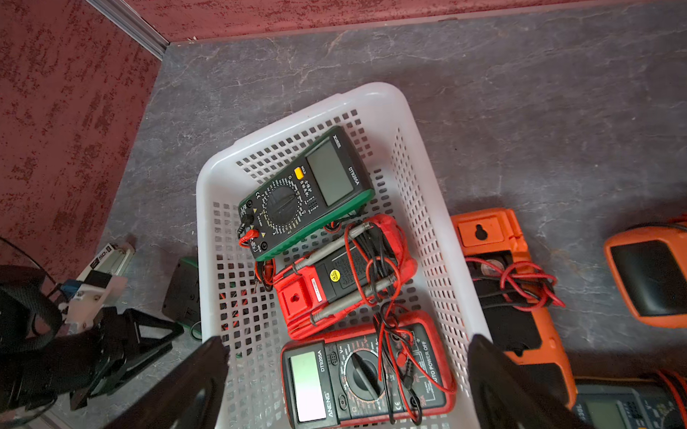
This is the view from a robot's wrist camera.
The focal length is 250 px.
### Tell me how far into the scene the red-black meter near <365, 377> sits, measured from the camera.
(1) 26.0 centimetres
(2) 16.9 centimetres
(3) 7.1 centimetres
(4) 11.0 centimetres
(1) 26.0 centimetres

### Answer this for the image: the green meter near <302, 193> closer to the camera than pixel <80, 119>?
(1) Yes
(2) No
(1) Yes

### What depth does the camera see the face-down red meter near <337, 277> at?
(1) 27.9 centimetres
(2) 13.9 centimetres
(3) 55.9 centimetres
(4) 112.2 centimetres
(1) 27.9 centimetres

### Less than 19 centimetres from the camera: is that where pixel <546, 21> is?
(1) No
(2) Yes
(1) No

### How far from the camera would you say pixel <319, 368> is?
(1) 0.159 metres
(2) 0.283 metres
(2) 0.283 metres

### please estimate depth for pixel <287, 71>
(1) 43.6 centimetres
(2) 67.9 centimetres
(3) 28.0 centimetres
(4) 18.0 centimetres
(1) 43.6 centimetres

